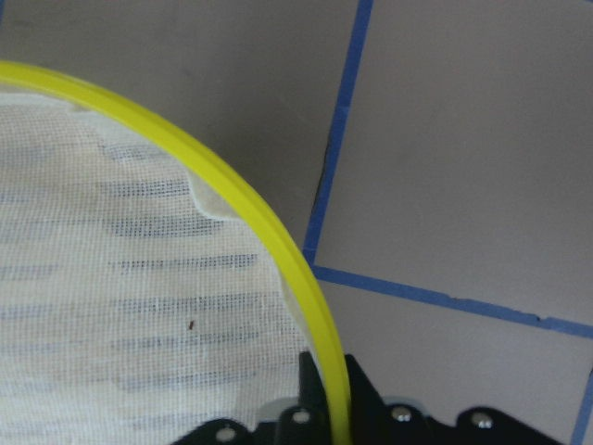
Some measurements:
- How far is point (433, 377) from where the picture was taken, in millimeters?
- Maybe 317 mm.
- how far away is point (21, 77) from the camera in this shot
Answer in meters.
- Around 0.112 m.
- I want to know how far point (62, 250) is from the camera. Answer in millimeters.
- Roughly 153 mm from the viewpoint.
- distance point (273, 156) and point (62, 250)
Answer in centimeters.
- 16.9 cm
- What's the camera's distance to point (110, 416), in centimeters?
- About 15.5 cm from the camera.
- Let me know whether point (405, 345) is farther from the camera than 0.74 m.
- No
